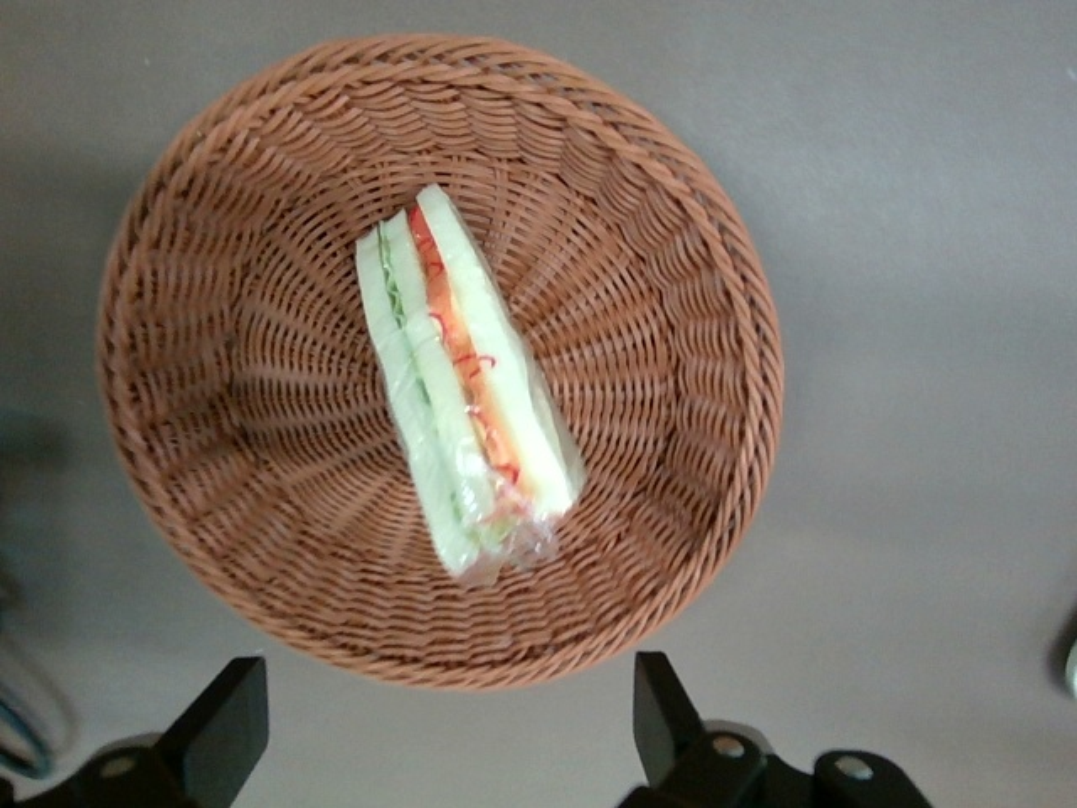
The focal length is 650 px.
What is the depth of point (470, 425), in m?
0.223
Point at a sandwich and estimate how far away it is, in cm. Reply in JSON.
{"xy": [463, 379], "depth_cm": 23.0}
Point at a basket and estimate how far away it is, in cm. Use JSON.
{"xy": [185, 219], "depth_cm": 26.3}
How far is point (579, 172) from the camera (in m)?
0.272
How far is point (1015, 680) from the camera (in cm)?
38.9
